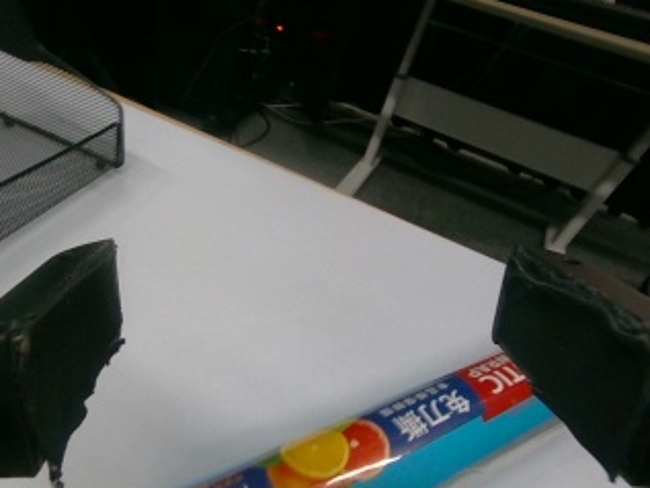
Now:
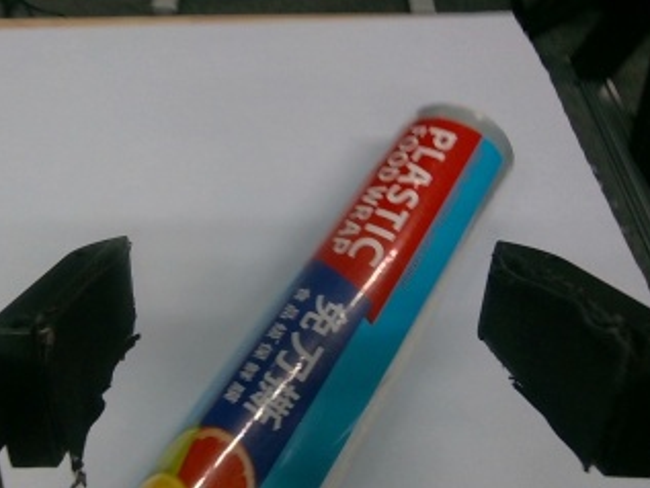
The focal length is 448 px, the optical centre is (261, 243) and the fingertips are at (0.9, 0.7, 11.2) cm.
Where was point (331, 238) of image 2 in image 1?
[468, 368]
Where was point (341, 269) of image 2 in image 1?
[471, 384]
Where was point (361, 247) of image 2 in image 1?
[488, 379]
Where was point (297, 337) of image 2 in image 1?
[434, 403]
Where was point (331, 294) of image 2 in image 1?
[463, 392]
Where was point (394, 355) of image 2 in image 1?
[494, 450]
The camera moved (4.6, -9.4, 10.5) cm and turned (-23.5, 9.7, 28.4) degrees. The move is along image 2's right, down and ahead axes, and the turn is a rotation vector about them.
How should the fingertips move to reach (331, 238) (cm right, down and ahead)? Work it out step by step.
In image 1: (468, 368)
Lens distortion: small
Corrected for the turn = (468, 368) rotated by (23.5, -9.7, -28.4) degrees = (374, 96)
Disparity in y = 96 − 238 = -142 px
Pixels from centre = 96 − 243 = -147 px
Depth = (focal length × move down − pixels from centre × move ahead) / disparity = (448 × (-9.4) − (-147) × 10.5) / (-142) = (-4211.2 − (-1543.5)) / (-142) = -2667.7 / (-142) = 18.8 cm
Right of the camera = (x − centre x) × depth / focal length = (331 − 261) × 18.8 / 448 = 2.9 cm
Down from the camera = (y − centre y) × depth / focal length = (238 − 243) × 18.8 / 448 = -0.2 cm
From the fingertips = (right, down, depth) − fingertips = (2.9, -0.2, 18.8) − (0.9, 0.7, 11.2) = (2.0, -0.9, 7.6) cm
Between the fingers? no
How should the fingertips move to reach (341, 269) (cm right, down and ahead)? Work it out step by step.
In image 1: (471, 384)
Lens distortion: small
Corrected for the turn = (471, 384) rotated by (23.5, -9.7, -28.4) degrees = (381, 109)
Disparity in y = 109 − 269 = -160 px
Pixels from centre = 109 − 243 = -134 px
Depth = (focal length × move down − pixels from centre × move ahead) / disparity = (448 × (-9.4) − (-134) × 10.5) / (-160) = (-4211.2 − (-1407)) / (-160) = -2804.2 / (-160) = 17.5 cm
Right of the camera = (x − centre x) × depth / focal length = (341 − 261) × 17.5 / 448 = 3.1 cm
Down from the camera = (y − centre y) × depth / focal length = (269 − 243) × 17.5 / 448 = 1.0 cm
From the fingertips = (right, down, depth) − fingertips = (3.1, 1.0, 17.5) − (0.9, 0.7, 11.2) = (2.2, 0.3, 6.3) cm
Between the fingers? no
